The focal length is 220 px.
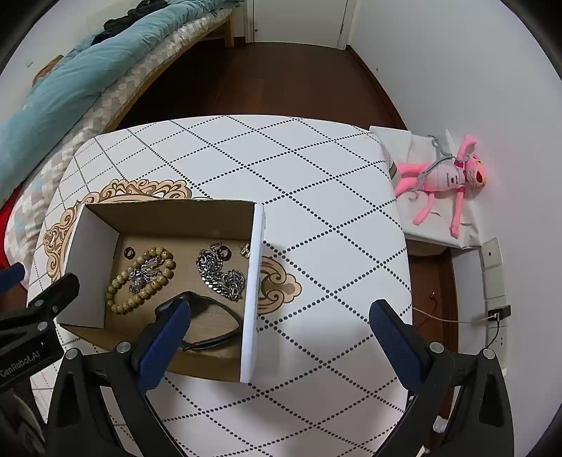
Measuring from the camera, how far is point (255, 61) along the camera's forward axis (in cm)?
117.5

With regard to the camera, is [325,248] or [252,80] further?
[252,80]

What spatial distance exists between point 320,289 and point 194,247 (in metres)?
0.13

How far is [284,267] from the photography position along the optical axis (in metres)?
0.20

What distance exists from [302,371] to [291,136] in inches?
10.85

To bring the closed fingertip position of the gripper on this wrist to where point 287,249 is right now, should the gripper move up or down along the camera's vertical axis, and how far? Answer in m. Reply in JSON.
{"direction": "up", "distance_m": 0.027}

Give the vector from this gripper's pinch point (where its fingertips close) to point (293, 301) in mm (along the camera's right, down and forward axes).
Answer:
(12, 21, 64)

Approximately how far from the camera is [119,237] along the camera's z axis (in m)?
0.20

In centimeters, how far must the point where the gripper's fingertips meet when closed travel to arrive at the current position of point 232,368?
6.9

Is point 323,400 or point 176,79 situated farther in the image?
point 176,79

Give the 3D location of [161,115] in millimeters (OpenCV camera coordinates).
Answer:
(-642, -677, 913)

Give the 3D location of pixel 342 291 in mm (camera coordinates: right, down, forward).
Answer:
(61, 51, 198)

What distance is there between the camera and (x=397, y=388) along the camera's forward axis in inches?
6.26

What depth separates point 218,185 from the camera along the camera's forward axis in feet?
0.77

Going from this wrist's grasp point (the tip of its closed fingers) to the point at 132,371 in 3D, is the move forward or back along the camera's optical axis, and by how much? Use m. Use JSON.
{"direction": "back", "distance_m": 0.077}

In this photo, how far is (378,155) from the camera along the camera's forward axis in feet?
0.87

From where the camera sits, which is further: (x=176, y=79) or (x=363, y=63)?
(x=363, y=63)

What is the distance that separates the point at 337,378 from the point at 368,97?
144.2cm

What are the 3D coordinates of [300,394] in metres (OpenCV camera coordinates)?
(0.020, 0.143, 0.161)

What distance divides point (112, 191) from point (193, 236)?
0.525 ft

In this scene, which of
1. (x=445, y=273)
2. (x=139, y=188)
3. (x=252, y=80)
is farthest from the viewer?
(x=252, y=80)

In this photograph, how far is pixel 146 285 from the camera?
18.2 cm

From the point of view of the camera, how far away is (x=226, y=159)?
25.0 centimetres

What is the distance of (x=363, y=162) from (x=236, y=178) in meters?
0.16

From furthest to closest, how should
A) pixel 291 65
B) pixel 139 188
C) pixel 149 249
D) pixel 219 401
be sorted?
pixel 291 65 > pixel 139 188 > pixel 149 249 > pixel 219 401

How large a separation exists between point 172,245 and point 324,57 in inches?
74.18

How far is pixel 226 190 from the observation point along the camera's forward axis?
0.23 meters
